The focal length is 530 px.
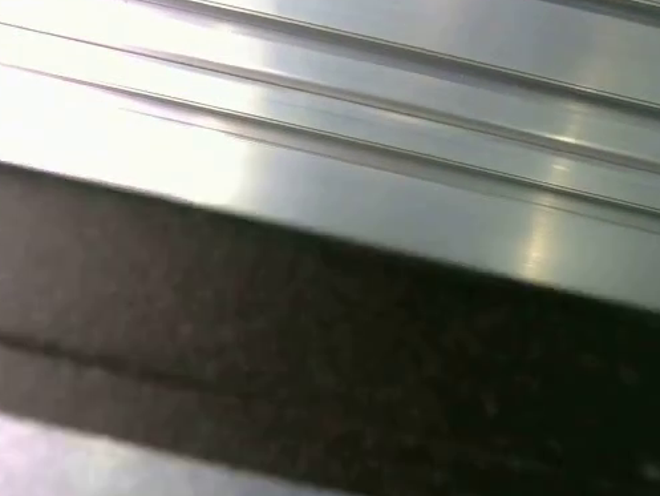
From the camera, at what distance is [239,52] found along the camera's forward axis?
201 mm

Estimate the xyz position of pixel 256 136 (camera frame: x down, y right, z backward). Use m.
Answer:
(-0.042, -0.028, -0.201)

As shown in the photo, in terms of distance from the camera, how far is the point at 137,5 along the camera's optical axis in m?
0.201

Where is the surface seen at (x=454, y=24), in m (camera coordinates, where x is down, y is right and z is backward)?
(-0.083, 0.047, -0.199)

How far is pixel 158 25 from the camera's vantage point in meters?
0.201

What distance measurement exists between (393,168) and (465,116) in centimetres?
3.3

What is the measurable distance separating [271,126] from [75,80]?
0.257 feet

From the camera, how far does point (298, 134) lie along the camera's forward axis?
0.201 m

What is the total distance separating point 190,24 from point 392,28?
0.076m

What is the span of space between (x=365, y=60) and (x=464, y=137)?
0.154 ft

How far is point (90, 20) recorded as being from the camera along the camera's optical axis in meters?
0.201

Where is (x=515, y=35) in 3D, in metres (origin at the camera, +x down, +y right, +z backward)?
(-0.079, 0.069, -0.199)

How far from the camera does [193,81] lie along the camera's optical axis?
0.201 m

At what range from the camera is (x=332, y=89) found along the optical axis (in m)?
0.201

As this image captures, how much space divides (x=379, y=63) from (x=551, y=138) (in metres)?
0.070

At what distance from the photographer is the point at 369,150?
0.659 feet

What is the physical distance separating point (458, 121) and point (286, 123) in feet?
0.213

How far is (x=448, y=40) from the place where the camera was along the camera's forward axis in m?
0.199
